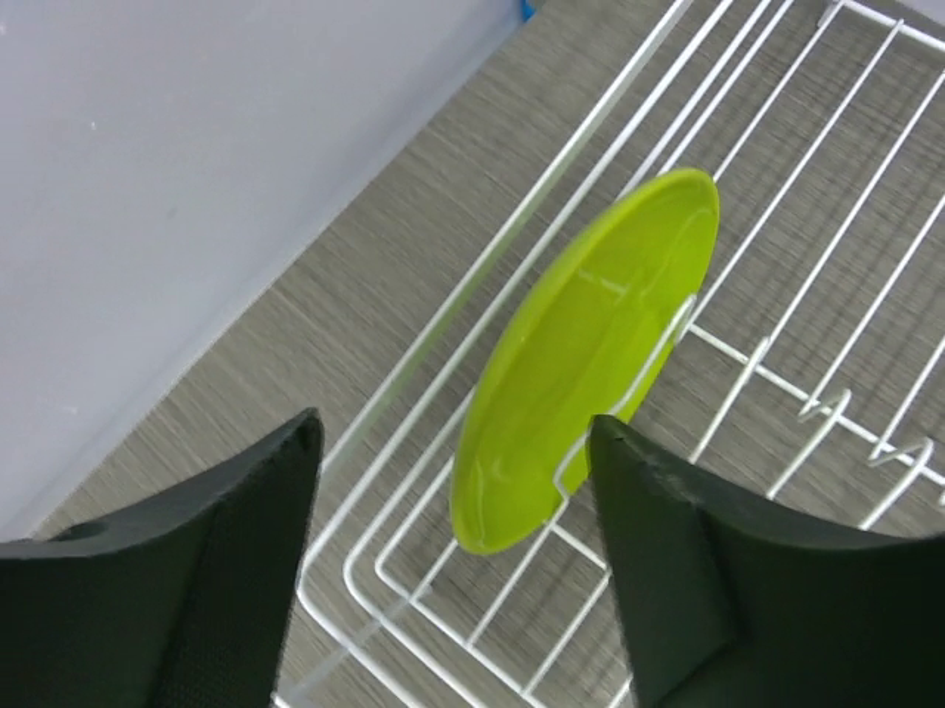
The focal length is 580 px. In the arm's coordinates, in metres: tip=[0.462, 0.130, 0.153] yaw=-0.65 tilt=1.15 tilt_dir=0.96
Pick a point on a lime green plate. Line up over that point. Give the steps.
Lime green plate: at (572, 350)
Spot straight below the gripper: (461, 428)
Offset right in the image ≈ 0.032 m
Offset up in the image ≈ 0.029 m
Image right, in the arm's axes = (cos(yaw), sin(yaw)) = (cos(-0.65), sin(-0.65)) = (0.796, -0.605)
Image up, in the arm's axes = (-sin(yaw), cos(yaw)) = (0.605, 0.796)
Move = offset right × image right + offset up × image up = 0.032 × (0.796, -0.605) + 0.029 × (0.605, 0.796) = (0.043, 0.004) m
Target = tip + move = (0.462, 0.130) + (0.043, 0.004) = (0.505, 0.134) m
Length of the move = √(0.043² + 0.004²) = 0.043 m
Lined up already (within 0.02 m)? 0.043 ≥ 0.02, so no
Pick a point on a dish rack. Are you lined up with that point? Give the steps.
Dish rack: at (812, 332)
Spot straight below the gripper: (461, 428)
Offset right in the image ≈ 0.152 m
Offset up in the image ≈ 0.060 m
Image right, in the arm's axes = (cos(yaw), sin(yaw)) = (cos(-0.65), sin(-0.65)) = (0.796, -0.605)
Image up, in the arm's axes = (-sin(yaw), cos(yaw)) = (0.605, 0.796)
Move = offset right × image right + offset up × image up = 0.152 × (0.796, -0.605) + 0.060 × (0.605, 0.796) = (0.157, -0.044) m
Target = tip + move = (0.462, 0.130) + (0.157, -0.044) = (0.619, 0.086) m
Length of the move = √(0.157² + (-0.044)²) = 0.163 m
Lined up (within 0.02 m)? 0.163 ≥ 0.02, so no
